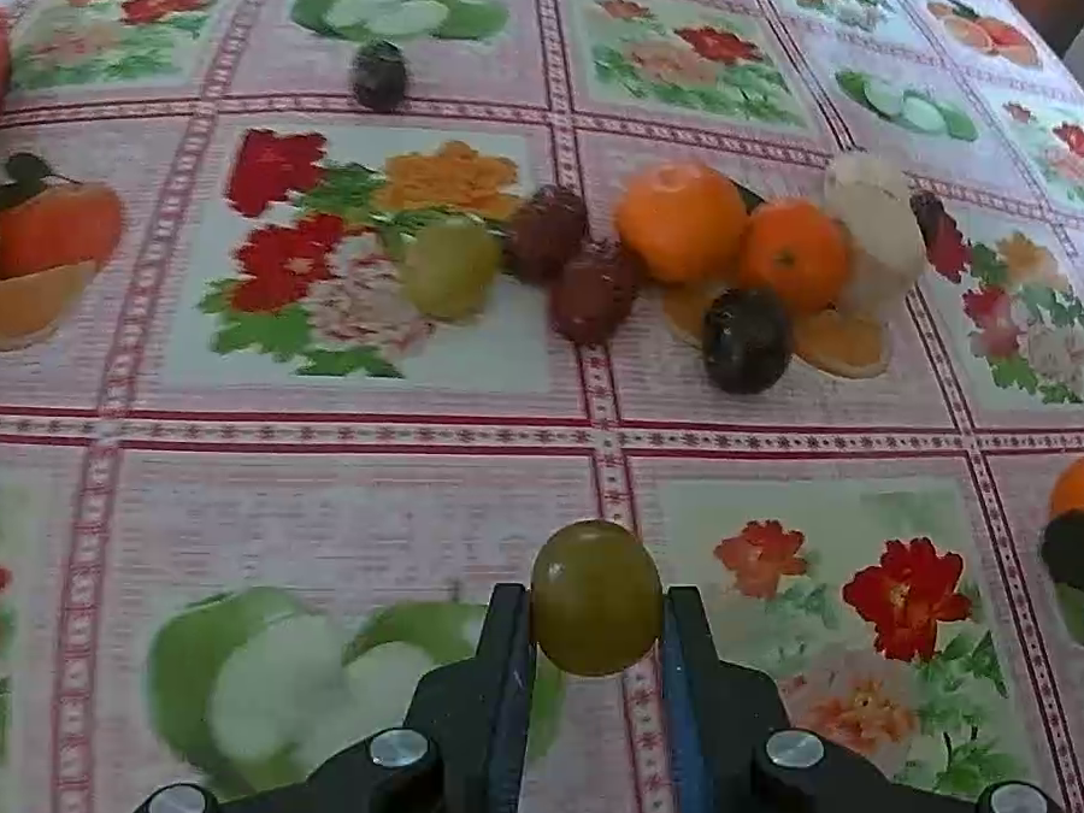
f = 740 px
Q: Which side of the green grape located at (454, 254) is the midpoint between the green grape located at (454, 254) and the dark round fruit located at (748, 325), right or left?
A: right
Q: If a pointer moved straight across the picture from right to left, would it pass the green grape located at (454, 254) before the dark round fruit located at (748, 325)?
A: no
